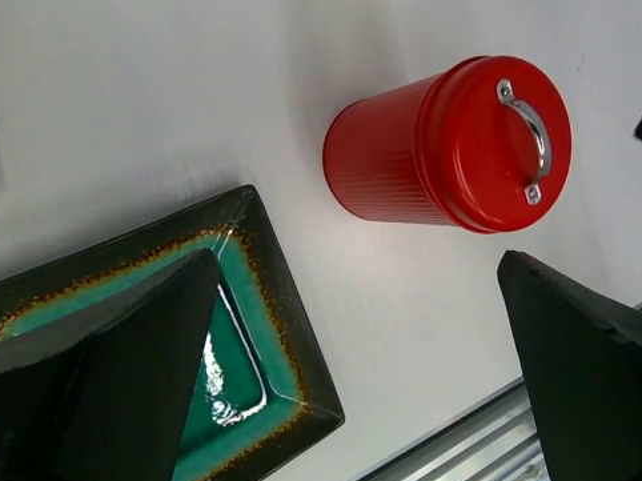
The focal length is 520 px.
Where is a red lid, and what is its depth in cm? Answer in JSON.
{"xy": [486, 151], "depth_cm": 29.4}
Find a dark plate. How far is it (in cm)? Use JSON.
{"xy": [264, 401], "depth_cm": 38.9}
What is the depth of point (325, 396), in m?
0.404
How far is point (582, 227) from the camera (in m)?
0.580
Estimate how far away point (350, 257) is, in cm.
43.6
